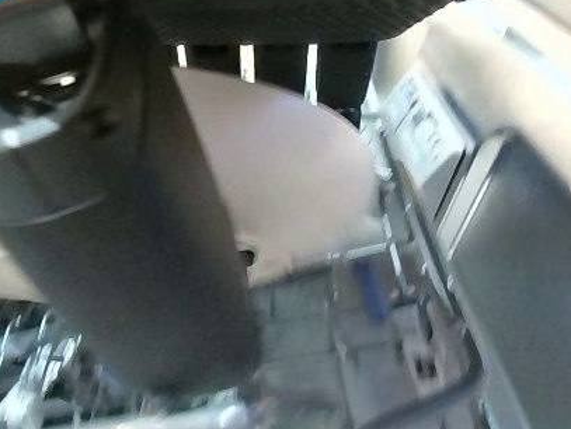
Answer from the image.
Query: What's the depth to the spot at [191, 105], in mm? Reply in plain English.
Result: Somewhere near 99 millimetres.
Query: Give me the range from the camera to the spot at [270, 253]. In mm, please. Reply in plain English.
Result: Looks like 115 millimetres.
Query: Work out how far the spot at [83, 131] is from the camera's viewpoint. In mm, please. Reply in plain English.
Result: Close to 47 millimetres.
Query: From where this photo was taken, how far away is the spot at [153, 164], in mm? Reply in plain English.
Result: Close to 55 millimetres.
Query: What distance is the spot at [320, 188] from the camera at, in mm? Reply in plain English.
Result: It's about 112 millimetres away.
Query: Report the depth value at the spot at [253, 237]. In mm, please. Reply in plain English.
Result: It's about 111 millimetres away.
Query: Q: distance between the spot at [320, 188] and the spot at [270, 253], in mm? Reply in plain English.
Result: approx 22 millimetres
